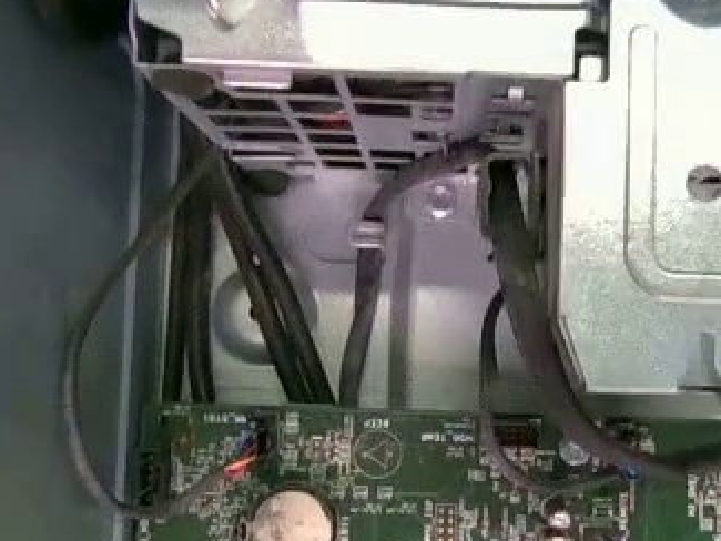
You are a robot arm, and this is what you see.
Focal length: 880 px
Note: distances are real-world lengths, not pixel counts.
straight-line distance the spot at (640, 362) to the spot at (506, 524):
3.7 inches
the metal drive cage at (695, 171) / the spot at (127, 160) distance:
5.5 inches
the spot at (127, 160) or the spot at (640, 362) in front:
the spot at (640, 362)
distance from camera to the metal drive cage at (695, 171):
5.8 inches
